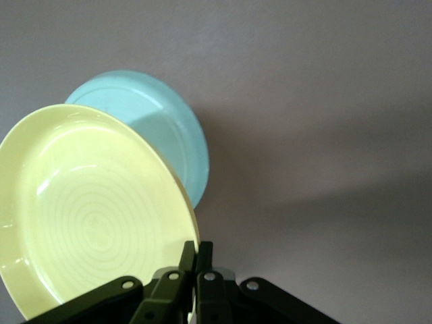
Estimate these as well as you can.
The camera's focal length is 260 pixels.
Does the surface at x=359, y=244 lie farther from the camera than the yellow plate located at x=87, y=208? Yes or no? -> Yes
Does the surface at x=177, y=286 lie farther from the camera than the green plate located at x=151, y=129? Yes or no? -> No
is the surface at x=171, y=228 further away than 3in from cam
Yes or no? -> Yes
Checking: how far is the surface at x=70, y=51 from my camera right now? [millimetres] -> 272mm
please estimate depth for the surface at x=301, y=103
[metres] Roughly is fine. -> 0.23m
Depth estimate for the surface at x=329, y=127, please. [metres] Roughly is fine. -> 0.23m
